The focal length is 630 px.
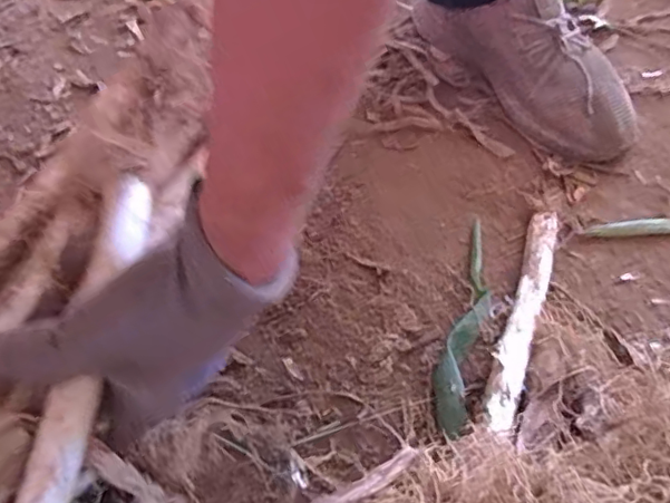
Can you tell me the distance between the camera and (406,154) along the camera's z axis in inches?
21.50

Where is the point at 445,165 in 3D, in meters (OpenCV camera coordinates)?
(0.095, -0.074, 0.541)

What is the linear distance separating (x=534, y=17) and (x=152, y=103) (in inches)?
13.47

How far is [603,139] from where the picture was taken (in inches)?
20.73

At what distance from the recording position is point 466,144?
55.3 cm

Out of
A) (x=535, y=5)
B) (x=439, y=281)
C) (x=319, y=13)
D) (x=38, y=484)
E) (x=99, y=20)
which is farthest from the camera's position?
(x=99, y=20)

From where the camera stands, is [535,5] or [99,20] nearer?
[535,5]

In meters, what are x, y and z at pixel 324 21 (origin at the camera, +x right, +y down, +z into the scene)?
(-0.003, -0.079, 0.215)

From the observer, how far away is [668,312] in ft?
1.487

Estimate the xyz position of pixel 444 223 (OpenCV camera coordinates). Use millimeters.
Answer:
(87, -22, 503)

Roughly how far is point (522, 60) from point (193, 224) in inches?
15.44

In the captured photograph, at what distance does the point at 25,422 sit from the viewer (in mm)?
278

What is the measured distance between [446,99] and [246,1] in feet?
1.212

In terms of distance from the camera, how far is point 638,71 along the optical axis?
61.6 cm

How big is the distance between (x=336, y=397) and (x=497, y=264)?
0.163 m

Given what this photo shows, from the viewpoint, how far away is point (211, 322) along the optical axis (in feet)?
0.840

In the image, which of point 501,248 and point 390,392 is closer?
point 390,392

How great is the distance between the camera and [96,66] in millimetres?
629

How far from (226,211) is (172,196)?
10.3cm

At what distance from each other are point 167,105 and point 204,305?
0.167m

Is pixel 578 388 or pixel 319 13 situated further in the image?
pixel 578 388

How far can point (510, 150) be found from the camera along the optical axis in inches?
21.55

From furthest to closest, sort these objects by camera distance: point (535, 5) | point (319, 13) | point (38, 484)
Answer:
point (535, 5), point (38, 484), point (319, 13)
